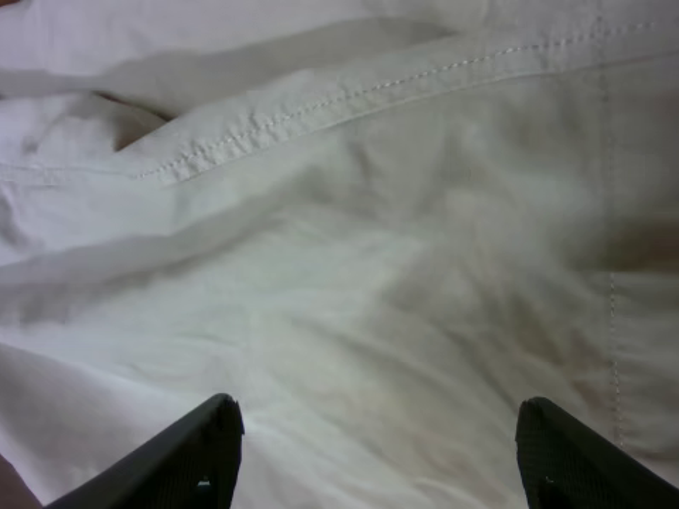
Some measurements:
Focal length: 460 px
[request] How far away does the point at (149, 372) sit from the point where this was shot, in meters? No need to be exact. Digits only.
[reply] 0.23
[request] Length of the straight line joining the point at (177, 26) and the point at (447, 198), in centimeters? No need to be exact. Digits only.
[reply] 13
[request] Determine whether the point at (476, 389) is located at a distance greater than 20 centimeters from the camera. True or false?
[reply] false
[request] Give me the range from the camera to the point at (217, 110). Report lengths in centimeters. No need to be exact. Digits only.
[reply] 18
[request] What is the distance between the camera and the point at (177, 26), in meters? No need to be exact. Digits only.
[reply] 0.18
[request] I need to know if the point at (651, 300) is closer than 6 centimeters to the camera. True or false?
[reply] false
